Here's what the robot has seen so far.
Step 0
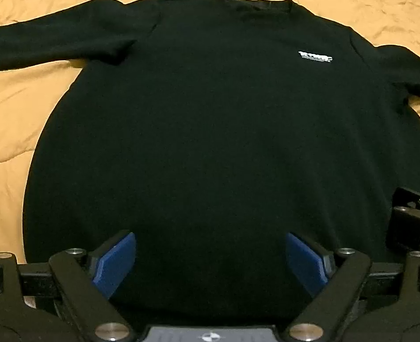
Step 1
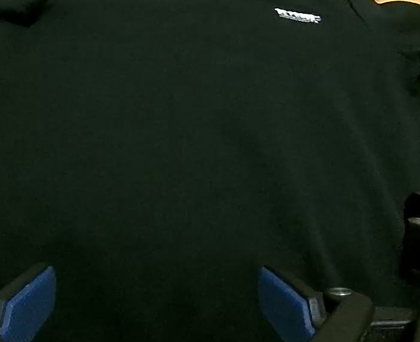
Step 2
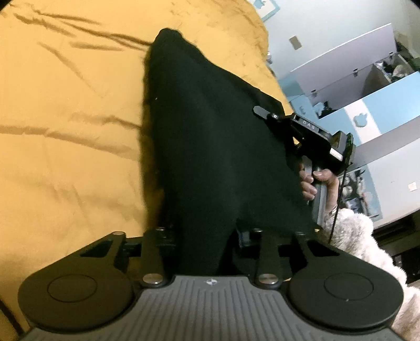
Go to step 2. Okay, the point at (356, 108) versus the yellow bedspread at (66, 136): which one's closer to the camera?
yellow bedspread at (66, 136)
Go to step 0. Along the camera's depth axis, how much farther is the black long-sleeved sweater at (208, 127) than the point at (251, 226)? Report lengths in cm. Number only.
7.3
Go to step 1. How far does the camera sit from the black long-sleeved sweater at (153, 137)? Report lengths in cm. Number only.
37.7
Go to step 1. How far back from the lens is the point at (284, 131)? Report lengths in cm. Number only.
42.1
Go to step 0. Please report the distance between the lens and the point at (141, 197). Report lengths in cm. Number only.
32.5
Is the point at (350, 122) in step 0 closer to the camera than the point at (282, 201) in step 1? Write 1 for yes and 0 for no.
0
